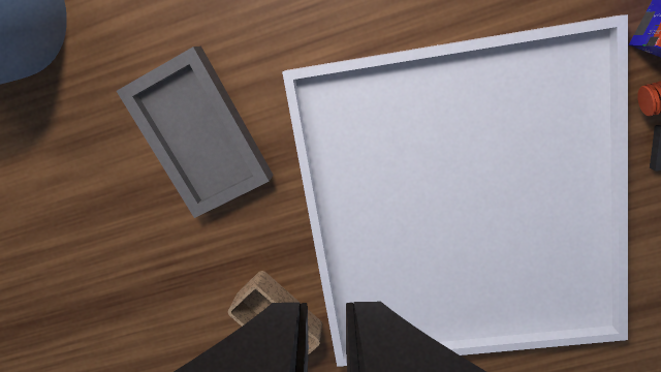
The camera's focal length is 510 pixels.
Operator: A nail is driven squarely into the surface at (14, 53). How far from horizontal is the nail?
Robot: 2°
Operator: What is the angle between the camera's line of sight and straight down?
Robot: 17°
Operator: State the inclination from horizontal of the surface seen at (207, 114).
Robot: 0°
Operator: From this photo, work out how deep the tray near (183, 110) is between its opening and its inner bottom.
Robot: 8 mm
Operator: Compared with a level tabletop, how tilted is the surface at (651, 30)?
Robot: 90°
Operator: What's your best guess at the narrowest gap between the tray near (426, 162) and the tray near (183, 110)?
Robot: 22 mm
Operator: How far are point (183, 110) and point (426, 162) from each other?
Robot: 168 mm
